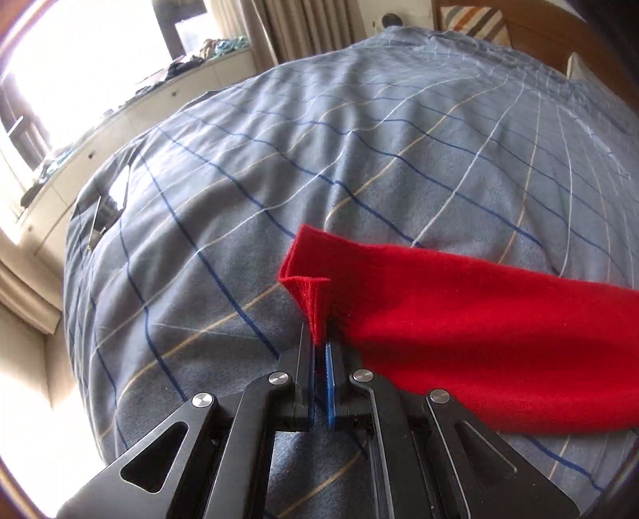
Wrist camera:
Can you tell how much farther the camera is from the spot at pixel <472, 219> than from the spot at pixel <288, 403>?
2.5 inches
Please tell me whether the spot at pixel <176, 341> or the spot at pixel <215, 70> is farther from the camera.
the spot at pixel <215, 70>
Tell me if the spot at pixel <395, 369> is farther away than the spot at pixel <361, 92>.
no
